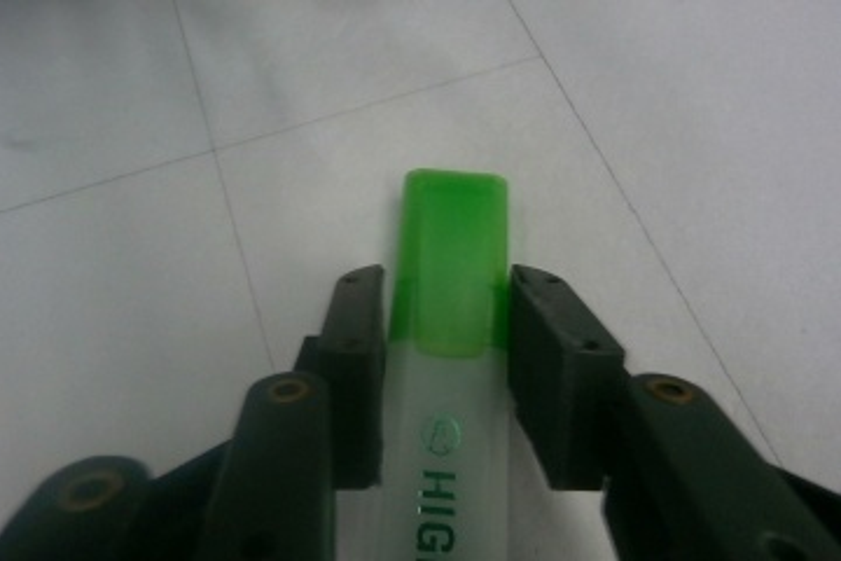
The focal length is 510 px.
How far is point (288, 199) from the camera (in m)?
0.12
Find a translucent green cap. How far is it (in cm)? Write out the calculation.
Pixel: (452, 284)
Edges: (400, 264), (505, 264)
Size in pixels = 505 - 400 = 105 px
Physical size ~ 1.9 cm
Depth = focal length * physical size / size in pixels = 510 * 1.9 / 105 = 9.2 cm
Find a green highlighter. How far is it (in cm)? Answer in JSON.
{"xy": [445, 475], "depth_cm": 8.6}
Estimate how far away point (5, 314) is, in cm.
11.3
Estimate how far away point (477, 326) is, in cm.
8.4
